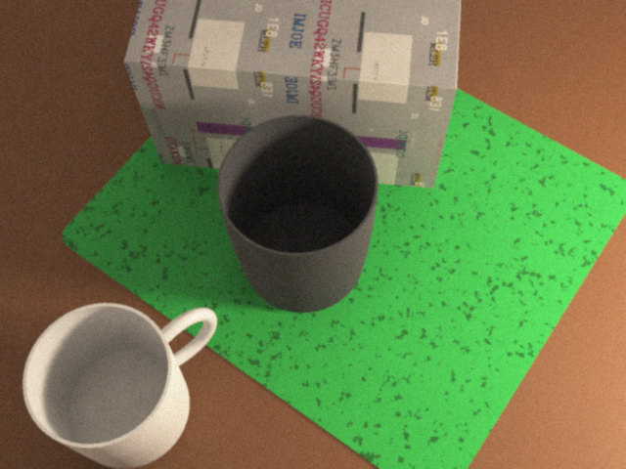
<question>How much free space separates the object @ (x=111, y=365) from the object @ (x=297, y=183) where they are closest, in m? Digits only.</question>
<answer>0.041</answer>
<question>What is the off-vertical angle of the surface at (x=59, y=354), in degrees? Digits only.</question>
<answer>2</answer>
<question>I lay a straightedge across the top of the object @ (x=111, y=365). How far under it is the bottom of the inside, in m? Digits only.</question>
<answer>0.088</answer>
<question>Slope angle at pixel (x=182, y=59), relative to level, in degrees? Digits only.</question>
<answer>0</answer>
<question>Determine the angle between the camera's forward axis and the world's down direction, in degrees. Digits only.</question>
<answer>26</answer>
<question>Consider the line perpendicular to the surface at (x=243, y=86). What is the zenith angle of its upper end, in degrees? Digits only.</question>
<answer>90</answer>
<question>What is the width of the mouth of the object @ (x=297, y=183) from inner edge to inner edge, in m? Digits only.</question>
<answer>0.110</answer>
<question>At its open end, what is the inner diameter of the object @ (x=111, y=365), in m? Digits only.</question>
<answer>0.095</answer>
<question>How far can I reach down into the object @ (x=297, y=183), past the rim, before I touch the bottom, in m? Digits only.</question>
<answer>0.123</answer>
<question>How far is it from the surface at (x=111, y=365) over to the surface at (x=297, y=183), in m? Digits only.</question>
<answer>0.210</answer>
